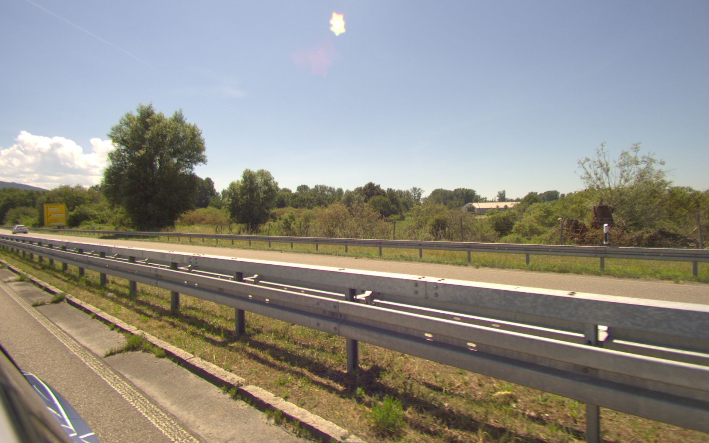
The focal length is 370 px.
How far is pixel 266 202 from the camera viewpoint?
63.1 meters

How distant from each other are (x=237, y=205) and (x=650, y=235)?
176ft

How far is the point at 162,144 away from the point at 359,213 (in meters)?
26.4

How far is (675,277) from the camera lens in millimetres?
9107

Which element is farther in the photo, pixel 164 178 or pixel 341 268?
pixel 164 178

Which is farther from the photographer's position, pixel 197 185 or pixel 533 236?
pixel 197 185

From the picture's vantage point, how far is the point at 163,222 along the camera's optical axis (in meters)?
40.4

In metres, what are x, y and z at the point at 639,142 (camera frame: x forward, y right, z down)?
(19.51, 15.39, -4.00)

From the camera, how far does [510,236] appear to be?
25.2 metres

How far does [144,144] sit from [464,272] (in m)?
43.8

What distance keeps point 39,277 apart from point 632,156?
26136mm

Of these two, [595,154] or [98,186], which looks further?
[98,186]

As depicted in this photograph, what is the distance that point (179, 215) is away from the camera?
4233 cm

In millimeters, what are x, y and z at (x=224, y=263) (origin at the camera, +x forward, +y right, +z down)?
(14754, -4984, 1698)

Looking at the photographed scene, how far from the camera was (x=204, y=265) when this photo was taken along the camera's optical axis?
14259 millimetres

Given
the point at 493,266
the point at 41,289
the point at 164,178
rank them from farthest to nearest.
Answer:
the point at 164,178 → the point at 493,266 → the point at 41,289

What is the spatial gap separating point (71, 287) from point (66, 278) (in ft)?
6.36

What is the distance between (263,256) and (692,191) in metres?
34.2

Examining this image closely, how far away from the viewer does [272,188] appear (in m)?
61.3

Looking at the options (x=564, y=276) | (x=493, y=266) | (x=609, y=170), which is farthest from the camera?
(x=609, y=170)

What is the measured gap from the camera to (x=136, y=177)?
41.2m

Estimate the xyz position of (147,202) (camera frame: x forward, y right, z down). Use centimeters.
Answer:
(4183, -2292, -194)

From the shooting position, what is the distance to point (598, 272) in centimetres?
1018
